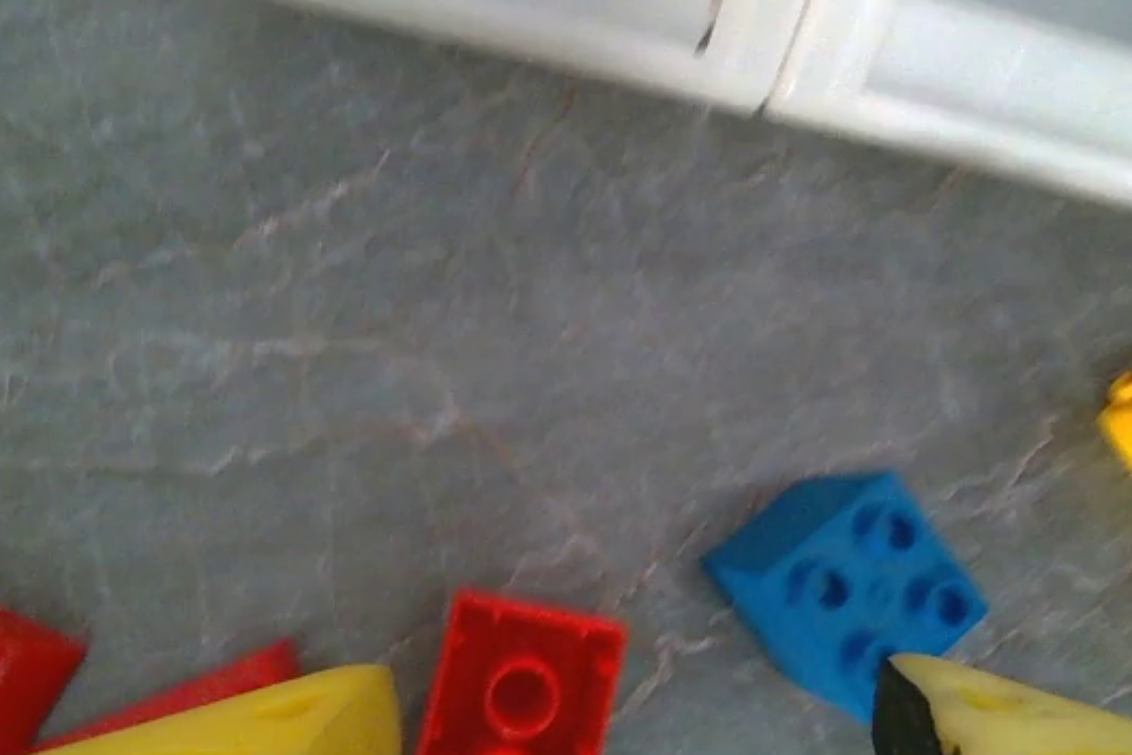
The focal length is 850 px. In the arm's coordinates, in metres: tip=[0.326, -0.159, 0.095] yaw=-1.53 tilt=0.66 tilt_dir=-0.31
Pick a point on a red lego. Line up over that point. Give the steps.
Red lego: at (517, 715)
Where the gripper would land: (550, 636)
Error right in the picture ≈ -0.006 m
Error up in the picture ≈ -0.014 m
Picture right, in the arm's axes = (cos(yaw), sin(yaw)) = (cos(-1.53), sin(-1.53)) = (0.041, -0.999)
Picture up, in the arm's axes = (-sin(yaw), cos(yaw)) = (0.999, 0.041)
Move = error right * picture right + error up * picture up = -0.006 * (0.041, -0.999) + (-0.014) * (0.999, 0.041) = (-0.014, 0.005) m
Target = tip + move = (0.326, -0.159) + (-0.014, 0.005) = (0.312, -0.154) m
Distance to move = sqrt((-0.014)^2 + 0.005^2) = 0.015 m
Lined up already (within 0.02 m)? 0.015 < 0.02, so yes
